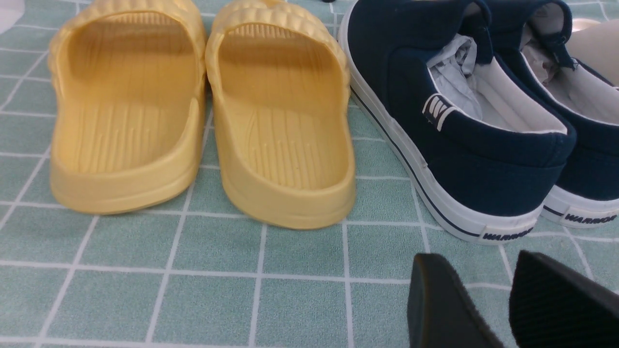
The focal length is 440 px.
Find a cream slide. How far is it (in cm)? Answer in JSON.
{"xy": [127, 69], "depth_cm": 37.8}
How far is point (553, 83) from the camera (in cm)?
36.4
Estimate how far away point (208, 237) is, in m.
0.295
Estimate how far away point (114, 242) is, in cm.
28.6
